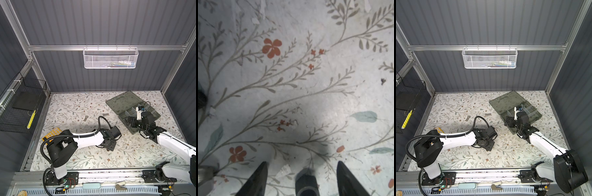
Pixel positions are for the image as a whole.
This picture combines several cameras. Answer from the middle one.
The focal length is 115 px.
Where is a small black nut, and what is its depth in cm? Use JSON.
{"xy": [307, 186], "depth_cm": 9.9}
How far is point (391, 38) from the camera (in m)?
0.091
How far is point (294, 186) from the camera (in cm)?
11.2
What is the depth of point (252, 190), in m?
0.068
